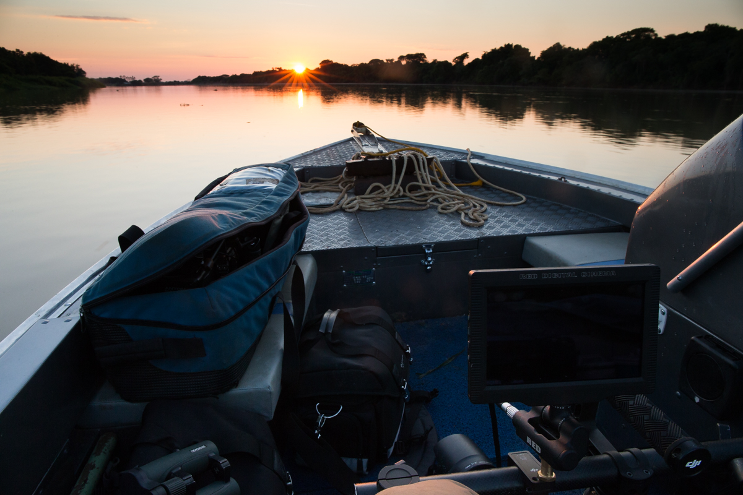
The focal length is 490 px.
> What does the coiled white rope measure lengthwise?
95.8 cm
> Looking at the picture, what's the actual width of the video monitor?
23.9 cm
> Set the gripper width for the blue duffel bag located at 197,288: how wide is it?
29.5 cm
